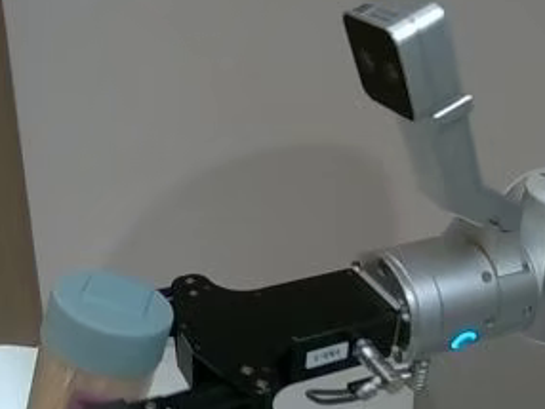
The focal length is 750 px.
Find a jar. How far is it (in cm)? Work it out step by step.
Location: (105, 331)
Endpoints: (36, 363), (144, 396)
Size in the image = sqrt((144 - 36)**2 + (396 - 363)**2) = 113 px
Physical size ~ 4.5 cm
Distance = focal length * physical size / size in the image = 750 * 4.5 / 113 = 29.9 cm
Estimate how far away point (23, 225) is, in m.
0.954
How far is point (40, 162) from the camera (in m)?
0.934
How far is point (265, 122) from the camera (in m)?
0.824
